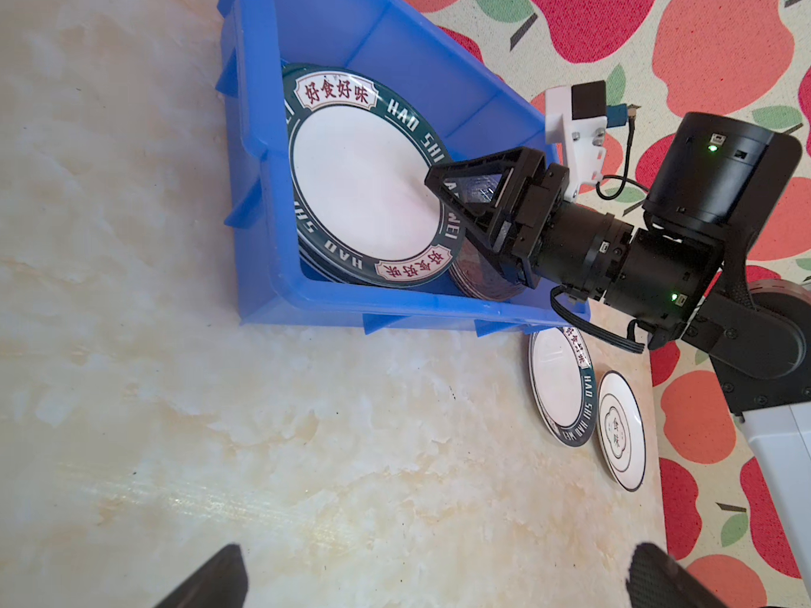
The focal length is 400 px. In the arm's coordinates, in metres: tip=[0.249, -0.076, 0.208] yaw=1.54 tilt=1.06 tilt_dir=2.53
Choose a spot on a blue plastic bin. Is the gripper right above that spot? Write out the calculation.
Blue plastic bin: at (360, 29)
Spot straight below the gripper: (194, 524)
Offset right in the picture ≈ 0.037 m
Offset up in the picture ≈ 0.345 m
Picture right, in the arm's axes = (cos(yaw), sin(yaw)) = (cos(1.54), sin(1.54)) = (0.031, 1.000)
Picture up, in the arm's axes = (-sin(yaw), cos(yaw)) = (-1.000, 0.031)
Move = offset right × picture right + offset up × picture up = 0.037 × (0.031, 1.000) + 0.345 × (-1.000, 0.031) = (-0.344, 0.048) m
Goal = tip + move = (0.249, -0.076) + (-0.344, 0.048) = (-0.095, -0.028) m
Length of the move = √((-0.344)² + 0.048²) = 0.347 m
Lined up (within 0.02 m)? 0.347 ≥ 0.02, so no
